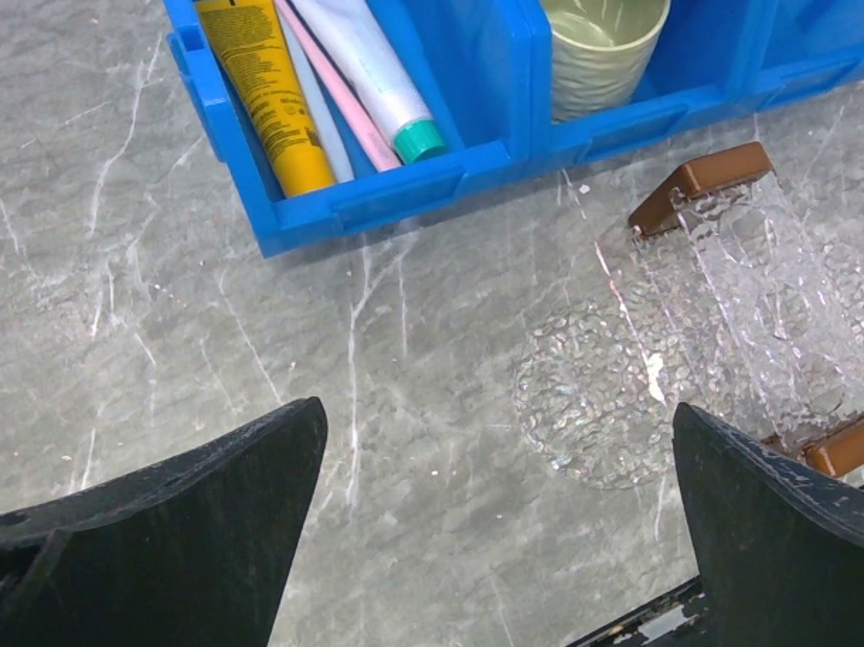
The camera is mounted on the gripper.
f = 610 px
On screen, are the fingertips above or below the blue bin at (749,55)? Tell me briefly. In the shot, the fingertips are below the blue bin at (749,55).
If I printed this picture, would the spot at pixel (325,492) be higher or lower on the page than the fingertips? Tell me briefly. The spot at pixel (325,492) is lower in the picture.
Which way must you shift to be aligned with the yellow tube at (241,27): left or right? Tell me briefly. Left!
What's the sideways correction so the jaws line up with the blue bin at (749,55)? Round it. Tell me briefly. About 14cm right, I think.
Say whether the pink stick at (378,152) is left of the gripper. yes
